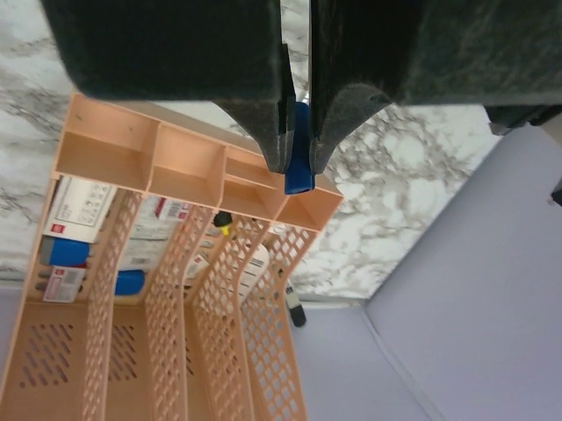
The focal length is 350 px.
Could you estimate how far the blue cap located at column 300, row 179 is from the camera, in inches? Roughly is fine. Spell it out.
Six inches.
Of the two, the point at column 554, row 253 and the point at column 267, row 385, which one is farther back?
The point at column 554, row 253.
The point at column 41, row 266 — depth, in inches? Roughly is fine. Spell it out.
Seventeen inches.
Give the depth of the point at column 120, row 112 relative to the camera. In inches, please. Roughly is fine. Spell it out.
Fifteen inches.
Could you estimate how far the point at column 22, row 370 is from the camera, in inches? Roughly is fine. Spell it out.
Sixteen inches.
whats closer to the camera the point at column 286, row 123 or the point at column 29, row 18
The point at column 286, row 123.
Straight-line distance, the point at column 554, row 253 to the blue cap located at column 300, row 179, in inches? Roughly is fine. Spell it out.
Twenty-five inches.
